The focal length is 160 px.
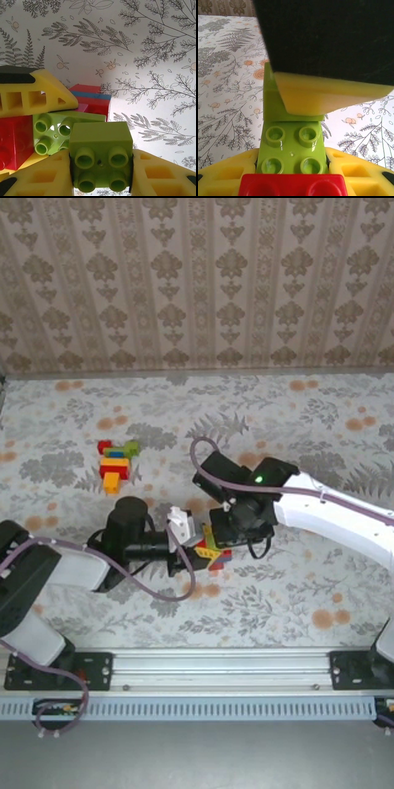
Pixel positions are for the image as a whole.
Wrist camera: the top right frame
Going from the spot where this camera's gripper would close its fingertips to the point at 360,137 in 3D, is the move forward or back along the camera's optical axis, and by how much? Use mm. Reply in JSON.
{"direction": "forward", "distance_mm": 113}

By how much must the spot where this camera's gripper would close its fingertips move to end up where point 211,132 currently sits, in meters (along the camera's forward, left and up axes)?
(0.111, 0.109, -0.011)

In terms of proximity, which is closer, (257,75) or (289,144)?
(289,144)

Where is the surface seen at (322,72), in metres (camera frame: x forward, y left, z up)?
(0.041, -0.007, 0.007)

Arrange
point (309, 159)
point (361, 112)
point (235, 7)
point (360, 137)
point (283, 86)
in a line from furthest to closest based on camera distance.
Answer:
point (235, 7)
point (361, 112)
point (360, 137)
point (309, 159)
point (283, 86)

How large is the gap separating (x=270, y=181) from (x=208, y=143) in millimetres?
175

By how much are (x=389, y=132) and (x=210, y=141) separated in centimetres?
23.2

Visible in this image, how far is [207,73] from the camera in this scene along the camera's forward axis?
301mm

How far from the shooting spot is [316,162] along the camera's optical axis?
68mm

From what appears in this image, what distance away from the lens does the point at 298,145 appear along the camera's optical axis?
0.077 metres

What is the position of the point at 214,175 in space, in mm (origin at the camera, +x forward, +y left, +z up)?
(64, 34, -32)

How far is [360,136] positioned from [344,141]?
25 mm

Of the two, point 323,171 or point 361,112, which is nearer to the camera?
point 323,171

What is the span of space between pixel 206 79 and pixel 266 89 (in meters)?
0.267

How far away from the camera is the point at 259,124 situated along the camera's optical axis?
217mm

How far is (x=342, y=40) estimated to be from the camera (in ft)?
0.115

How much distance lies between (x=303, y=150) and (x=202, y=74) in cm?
30.0

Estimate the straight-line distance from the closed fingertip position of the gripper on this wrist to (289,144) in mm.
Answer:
21

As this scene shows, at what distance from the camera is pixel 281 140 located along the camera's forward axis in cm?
7.4

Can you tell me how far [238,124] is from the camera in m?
0.215

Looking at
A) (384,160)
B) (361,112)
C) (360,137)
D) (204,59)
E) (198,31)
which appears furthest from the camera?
(198,31)

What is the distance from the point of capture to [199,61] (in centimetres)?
33.4

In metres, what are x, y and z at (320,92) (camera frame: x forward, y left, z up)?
(0.047, -0.007, 0.002)

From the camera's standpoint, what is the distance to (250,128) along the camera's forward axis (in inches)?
8.30

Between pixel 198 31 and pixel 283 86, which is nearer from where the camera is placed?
pixel 283 86

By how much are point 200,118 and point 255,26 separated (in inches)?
14.87

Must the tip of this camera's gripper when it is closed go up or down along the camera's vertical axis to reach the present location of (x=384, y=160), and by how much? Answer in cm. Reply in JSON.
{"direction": "down", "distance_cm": 3.7}
